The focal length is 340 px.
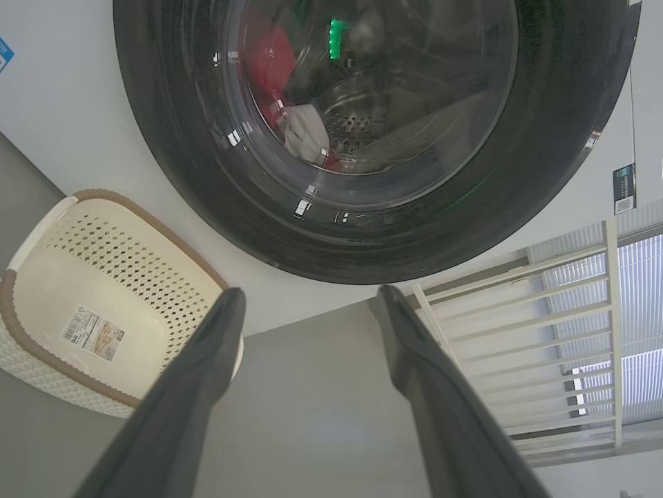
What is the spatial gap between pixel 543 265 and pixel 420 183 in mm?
1144

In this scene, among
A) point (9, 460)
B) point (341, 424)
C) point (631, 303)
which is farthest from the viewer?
point (631, 303)

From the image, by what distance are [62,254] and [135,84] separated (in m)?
0.274

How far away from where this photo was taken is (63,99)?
0.372 metres

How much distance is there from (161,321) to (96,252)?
0.496ft

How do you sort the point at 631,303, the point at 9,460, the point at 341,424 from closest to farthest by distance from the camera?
the point at 9,460 < the point at 341,424 < the point at 631,303

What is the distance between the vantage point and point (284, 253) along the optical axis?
16.87 inches

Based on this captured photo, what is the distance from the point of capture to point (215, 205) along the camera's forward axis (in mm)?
394

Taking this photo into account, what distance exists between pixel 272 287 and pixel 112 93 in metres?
0.337

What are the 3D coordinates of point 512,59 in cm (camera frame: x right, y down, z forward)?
(17.2, -17.9, 32.0)

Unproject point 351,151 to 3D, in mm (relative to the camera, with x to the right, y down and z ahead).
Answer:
(29, -139, 481)

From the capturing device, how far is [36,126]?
394 mm

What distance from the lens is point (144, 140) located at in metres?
0.365

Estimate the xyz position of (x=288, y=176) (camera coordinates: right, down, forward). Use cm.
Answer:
(-5.5, -9.2, 42.8)

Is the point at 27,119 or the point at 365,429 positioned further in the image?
the point at 365,429

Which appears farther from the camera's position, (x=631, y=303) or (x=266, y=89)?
(x=631, y=303)

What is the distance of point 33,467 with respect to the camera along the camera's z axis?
0.338m

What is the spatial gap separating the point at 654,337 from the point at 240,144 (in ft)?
6.605

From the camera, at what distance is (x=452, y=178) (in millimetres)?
387

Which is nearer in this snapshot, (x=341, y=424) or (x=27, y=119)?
(x=27, y=119)

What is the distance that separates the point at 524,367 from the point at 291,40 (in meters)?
1.797

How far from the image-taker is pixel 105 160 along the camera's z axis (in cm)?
41.8

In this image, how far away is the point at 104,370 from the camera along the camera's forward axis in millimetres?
437
